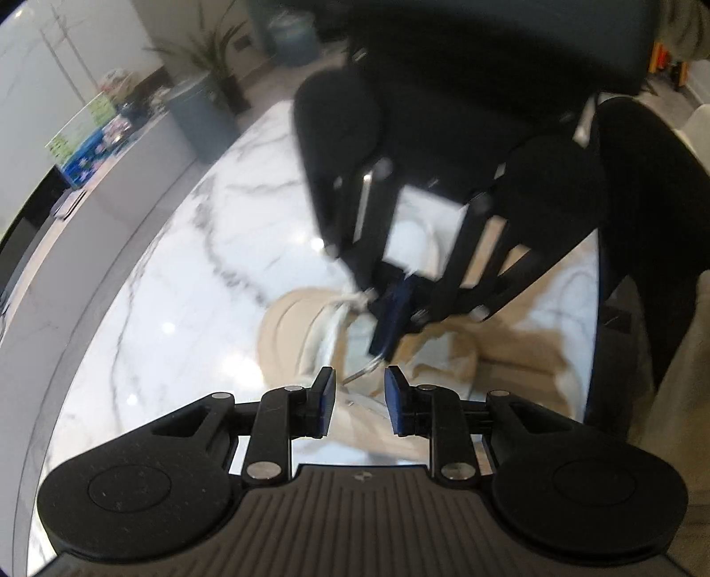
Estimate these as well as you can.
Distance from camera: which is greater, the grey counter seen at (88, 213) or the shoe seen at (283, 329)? I think the grey counter.
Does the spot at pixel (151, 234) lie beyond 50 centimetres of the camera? Yes.
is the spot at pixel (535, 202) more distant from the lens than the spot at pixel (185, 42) No.
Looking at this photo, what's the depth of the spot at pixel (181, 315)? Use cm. The spot at pixel (181, 315) sits about 34.3 centimetres away.
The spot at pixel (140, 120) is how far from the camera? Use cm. Estimated at 112.8 centimetres.
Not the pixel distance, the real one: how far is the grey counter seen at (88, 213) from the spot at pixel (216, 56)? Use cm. Somewhere around 101.0 centimetres.
